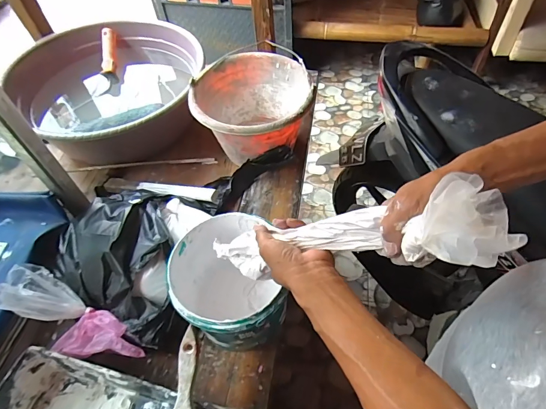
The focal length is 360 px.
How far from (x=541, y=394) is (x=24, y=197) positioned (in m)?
0.804

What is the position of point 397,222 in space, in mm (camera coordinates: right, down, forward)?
(115, 16, 322)

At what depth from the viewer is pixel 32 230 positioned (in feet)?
2.179

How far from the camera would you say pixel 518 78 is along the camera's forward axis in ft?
6.884

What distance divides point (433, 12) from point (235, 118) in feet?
5.283

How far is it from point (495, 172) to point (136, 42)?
94.2cm

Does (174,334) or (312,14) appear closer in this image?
(174,334)

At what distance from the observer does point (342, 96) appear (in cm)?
213.6

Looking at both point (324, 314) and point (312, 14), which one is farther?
point (312, 14)

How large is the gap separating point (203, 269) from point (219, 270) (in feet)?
0.085

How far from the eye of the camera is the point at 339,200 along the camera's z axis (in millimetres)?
1290

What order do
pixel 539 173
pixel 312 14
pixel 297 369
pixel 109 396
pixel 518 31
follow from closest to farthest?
pixel 539 173 < pixel 109 396 < pixel 297 369 < pixel 518 31 < pixel 312 14

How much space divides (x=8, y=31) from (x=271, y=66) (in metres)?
0.667

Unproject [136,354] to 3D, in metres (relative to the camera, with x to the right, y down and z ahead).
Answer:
(-0.198, 0.219, 0.543)

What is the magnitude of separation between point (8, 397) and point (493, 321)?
62.9cm

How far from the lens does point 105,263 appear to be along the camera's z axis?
0.581 metres

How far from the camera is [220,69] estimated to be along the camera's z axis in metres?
0.787

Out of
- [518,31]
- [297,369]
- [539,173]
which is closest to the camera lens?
[539,173]

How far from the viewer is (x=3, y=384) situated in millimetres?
525

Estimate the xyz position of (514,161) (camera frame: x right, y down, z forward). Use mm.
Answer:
(220, -39, 312)

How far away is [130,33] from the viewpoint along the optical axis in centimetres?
94.9

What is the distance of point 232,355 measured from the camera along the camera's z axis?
22.70 inches

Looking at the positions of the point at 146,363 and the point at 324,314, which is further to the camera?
the point at 146,363
